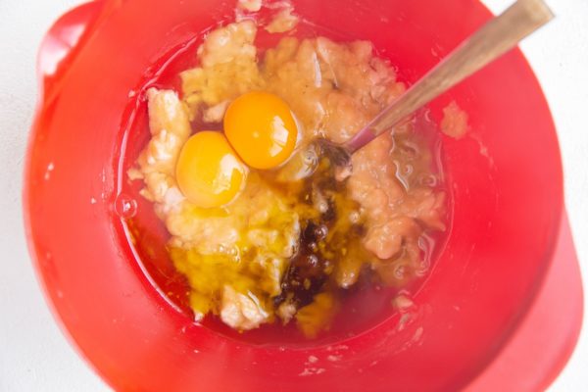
I'd like to know the width of the egg yolk at pixel 261,129. In inches, please.

1.5 inches

What's the camera depth reading for the egg yolk at pixel 261,129 (inches)?

16.3 inches

